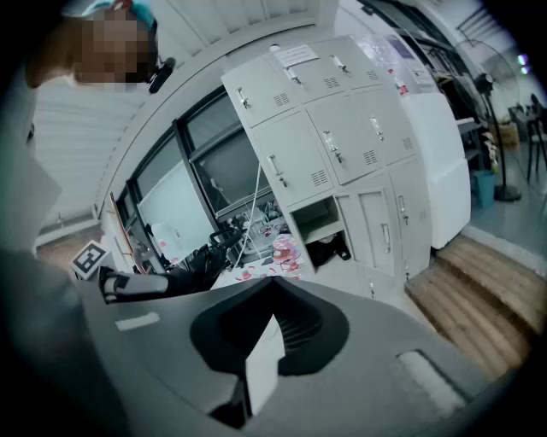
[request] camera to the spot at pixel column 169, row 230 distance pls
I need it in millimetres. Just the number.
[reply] 1145
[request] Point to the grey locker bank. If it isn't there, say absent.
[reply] column 342, row 129
